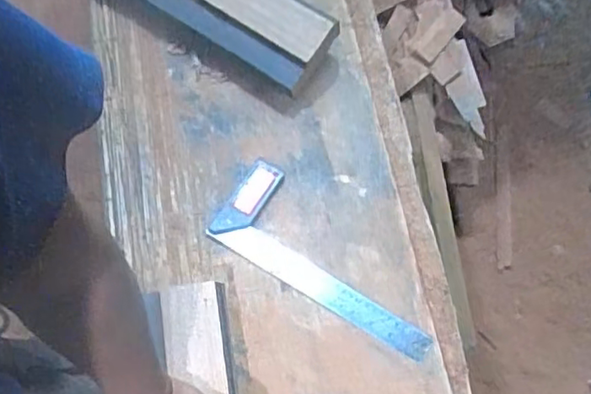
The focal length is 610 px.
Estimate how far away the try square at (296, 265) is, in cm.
74.3
